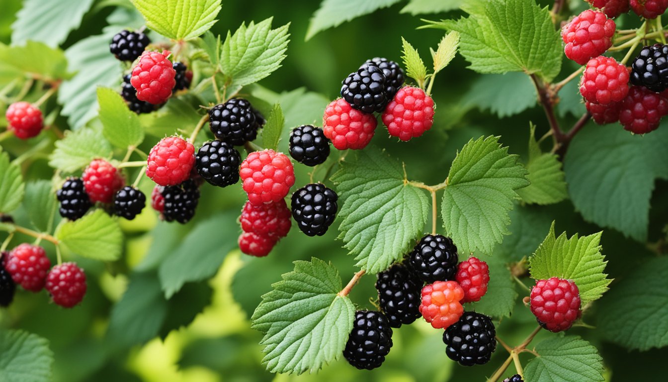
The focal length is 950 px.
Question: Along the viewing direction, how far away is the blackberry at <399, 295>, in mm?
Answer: 346

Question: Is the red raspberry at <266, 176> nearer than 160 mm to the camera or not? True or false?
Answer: false

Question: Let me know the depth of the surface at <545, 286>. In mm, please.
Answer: 338

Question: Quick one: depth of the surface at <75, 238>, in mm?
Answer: 426

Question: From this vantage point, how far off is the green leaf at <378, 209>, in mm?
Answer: 348

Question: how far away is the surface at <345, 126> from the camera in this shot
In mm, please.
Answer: 350

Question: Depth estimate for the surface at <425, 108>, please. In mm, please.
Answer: 347

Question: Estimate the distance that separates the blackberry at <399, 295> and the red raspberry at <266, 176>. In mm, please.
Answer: 65

